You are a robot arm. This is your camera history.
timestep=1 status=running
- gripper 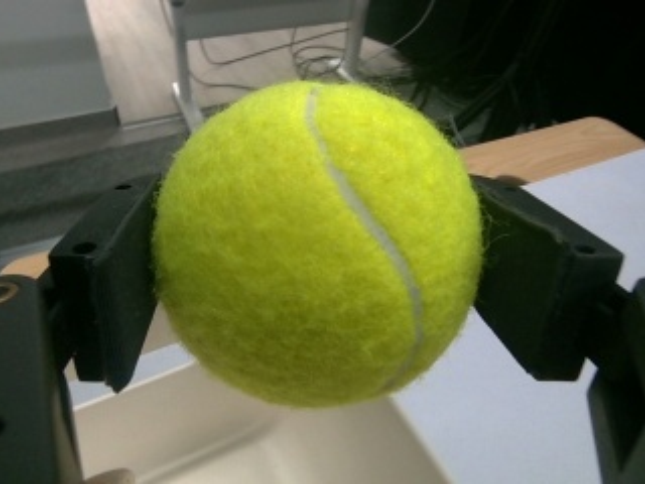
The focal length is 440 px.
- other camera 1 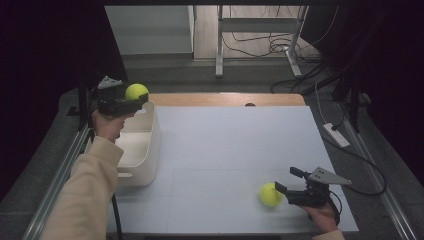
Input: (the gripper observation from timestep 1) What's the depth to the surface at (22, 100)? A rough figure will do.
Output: 137cm
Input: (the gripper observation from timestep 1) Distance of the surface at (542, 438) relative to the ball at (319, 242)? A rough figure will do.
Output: 31cm
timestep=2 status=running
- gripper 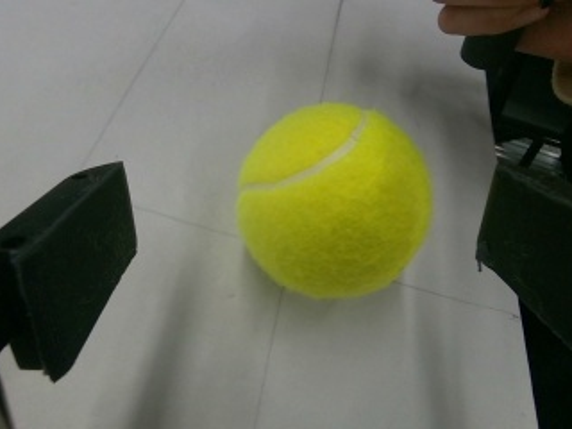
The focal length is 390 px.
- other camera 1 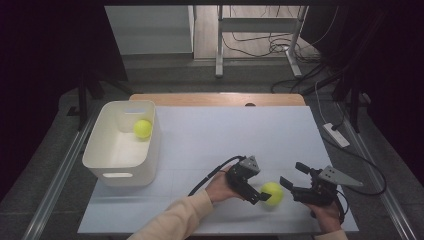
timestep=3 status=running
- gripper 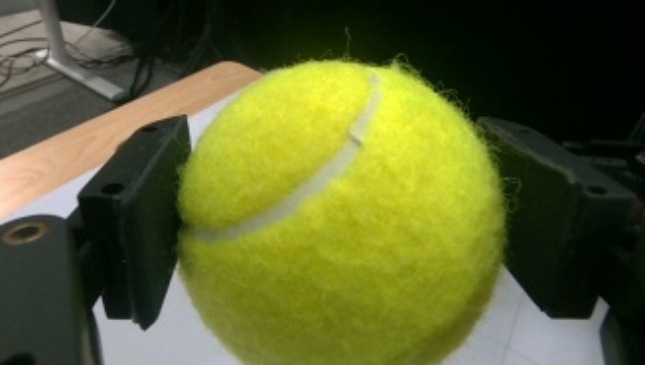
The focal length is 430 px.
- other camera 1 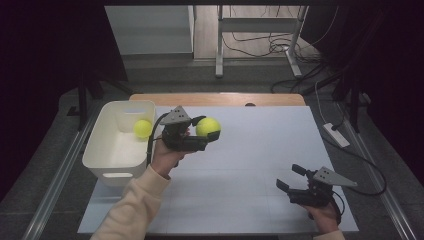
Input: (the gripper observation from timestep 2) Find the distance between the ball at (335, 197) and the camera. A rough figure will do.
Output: 11cm
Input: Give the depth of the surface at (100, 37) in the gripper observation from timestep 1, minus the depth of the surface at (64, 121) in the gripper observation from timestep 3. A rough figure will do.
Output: 57cm
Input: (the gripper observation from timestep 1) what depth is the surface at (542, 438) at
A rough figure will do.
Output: 31cm
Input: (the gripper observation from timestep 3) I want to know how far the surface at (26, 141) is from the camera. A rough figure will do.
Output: 142cm
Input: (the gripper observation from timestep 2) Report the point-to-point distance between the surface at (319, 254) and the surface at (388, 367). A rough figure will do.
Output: 7cm
